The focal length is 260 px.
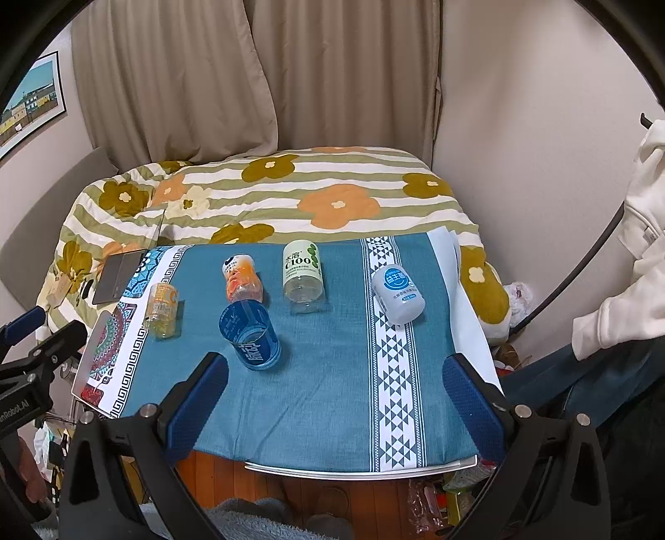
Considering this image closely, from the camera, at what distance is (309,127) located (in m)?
1.281

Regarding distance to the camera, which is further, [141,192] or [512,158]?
[141,192]

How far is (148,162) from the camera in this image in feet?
3.968

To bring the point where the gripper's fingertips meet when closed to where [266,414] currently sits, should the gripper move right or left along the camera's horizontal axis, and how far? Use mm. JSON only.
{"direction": "left", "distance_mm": 89}

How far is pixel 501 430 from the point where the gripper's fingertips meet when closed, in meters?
0.089

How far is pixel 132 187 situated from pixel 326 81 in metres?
1.231

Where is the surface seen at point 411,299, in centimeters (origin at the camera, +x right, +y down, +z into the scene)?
(10.6, 2.2, 33.9)

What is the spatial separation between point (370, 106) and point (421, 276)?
1250 mm

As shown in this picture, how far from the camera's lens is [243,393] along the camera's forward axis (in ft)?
1.031

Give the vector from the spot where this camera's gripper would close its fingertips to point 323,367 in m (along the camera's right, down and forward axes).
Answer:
(-0.016, 0.079, 0.212)

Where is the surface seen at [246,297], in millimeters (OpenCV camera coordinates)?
(-133, 21, 371)

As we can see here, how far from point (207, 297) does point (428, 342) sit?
1.256 ft

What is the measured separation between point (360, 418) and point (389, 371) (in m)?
0.078

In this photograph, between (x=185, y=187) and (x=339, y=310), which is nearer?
(x=339, y=310)

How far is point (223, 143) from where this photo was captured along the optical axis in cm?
125.1

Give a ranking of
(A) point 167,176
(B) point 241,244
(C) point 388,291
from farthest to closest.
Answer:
(A) point 167,176 → (B) point 241,244 → (C) point 388,291

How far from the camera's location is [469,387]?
0.085 m

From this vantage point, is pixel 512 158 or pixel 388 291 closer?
pixel 388 291

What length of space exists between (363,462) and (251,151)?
4.890 feet

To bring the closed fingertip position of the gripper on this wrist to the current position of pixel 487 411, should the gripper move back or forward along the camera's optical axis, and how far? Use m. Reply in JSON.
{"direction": "back", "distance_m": 0.060}

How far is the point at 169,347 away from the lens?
35.7cm

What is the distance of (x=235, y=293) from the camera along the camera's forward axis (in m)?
0.362

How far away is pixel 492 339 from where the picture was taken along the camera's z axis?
0.559 m

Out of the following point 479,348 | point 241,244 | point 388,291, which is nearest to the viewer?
point 479,348

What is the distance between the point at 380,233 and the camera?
786mm

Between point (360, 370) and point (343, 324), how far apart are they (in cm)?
7.8

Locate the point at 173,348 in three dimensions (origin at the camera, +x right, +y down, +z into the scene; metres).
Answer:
(-0.266, 0.108, 0.356)
